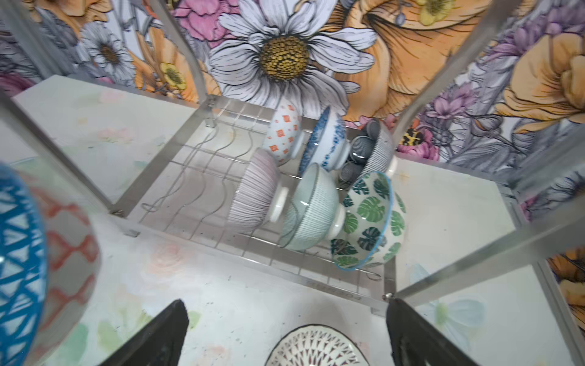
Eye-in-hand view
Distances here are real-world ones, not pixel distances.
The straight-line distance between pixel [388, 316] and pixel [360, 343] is 8.5 inches.
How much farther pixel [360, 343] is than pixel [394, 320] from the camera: 6.9 inches.
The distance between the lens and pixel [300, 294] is 11.3 inches.
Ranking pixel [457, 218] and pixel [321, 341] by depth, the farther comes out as pixel [457, 218].
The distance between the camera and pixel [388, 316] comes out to 3.6 inches.
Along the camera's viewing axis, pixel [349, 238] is 11.8 inches out.
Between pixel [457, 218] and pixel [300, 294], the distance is 12.8 inches.
